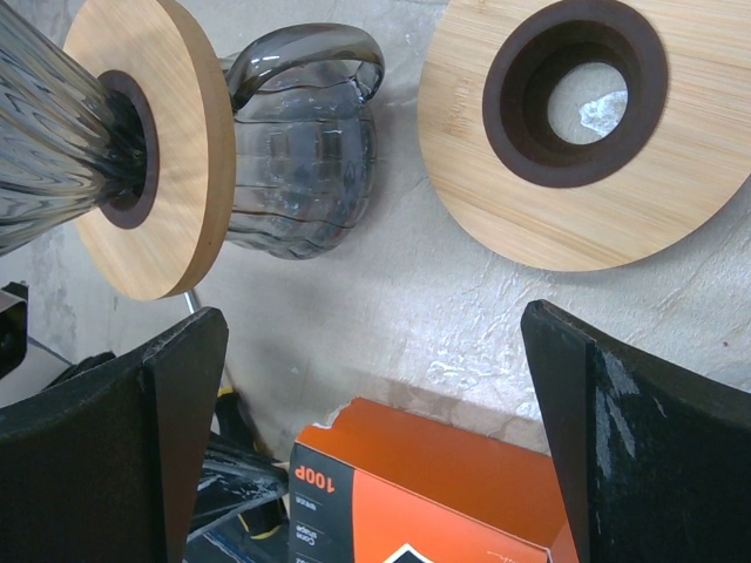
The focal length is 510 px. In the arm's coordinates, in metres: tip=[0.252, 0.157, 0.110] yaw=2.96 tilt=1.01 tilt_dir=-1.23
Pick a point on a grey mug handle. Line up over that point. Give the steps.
Grey mug handle: pixel (297, 46)
Spot straight below the gripper: (506, 349)
Error right in the image ≈ -0.037 m
Error up in the image ≈ 0.112 m
Image right, in the arm's axes = (cos(yaw), sin(yaw)) = (cos(2.96), sin(2.96)) = (-0.984, 0.181)
Image up, in the arm's axes = (-sin(yaw), cos(yaw)) = (-0.181, -0.984)
Move = error right * image right + error up * image up = -0.037 * (-0.984, 0.181) + 0.112 * (-0.181, -0.984) = (0.016, -0.117) m
Target = tip + move = (0.252, 0.157) + (0.016, -0.117) = (0.268, 0.040) m
Distance to move = sqrt(0.016^2 + (-0.117)^2) = 0.118 m
Lined up before moving (within 0.02 m)? 0.118 >= 0.02, so no
